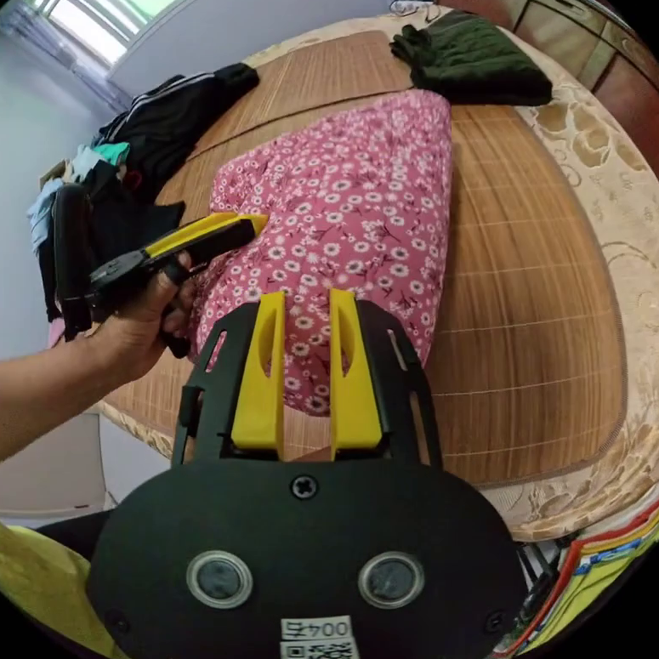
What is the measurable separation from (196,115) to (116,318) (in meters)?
0.706

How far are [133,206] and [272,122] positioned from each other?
40.9 centimetres

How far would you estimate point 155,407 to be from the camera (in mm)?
349

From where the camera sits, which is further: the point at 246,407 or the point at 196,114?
the point at 196,114

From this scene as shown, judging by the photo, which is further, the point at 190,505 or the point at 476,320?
the point at 476,320

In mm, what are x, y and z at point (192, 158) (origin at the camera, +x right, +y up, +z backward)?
(-373, 466, -480)

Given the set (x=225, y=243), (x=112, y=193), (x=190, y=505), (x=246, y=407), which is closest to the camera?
(x=190, y=505)

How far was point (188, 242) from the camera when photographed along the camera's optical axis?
16.4 cm

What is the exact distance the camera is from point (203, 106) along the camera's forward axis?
1.442ft

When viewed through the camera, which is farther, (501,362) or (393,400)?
(501,362)

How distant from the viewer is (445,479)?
0.165ft

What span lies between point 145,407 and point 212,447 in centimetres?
45.2

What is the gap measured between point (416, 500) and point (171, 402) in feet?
1.363

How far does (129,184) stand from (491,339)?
857 millimetres

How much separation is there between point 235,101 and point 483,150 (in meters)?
0.733

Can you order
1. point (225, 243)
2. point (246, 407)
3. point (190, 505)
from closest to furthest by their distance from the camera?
1. point (190, 505)
2. point (246, 407)
3. point (225, 243)

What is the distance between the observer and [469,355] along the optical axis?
0.225 metres

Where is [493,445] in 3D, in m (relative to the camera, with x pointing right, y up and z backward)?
(0.168, -0.121, -0.198)

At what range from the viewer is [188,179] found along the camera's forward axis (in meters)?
0.458

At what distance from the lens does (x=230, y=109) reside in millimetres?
488

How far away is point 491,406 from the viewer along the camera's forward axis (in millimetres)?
207

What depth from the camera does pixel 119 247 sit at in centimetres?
43.3

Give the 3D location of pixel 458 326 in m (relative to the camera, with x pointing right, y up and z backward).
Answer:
(0.137, 0.002, -0.233)
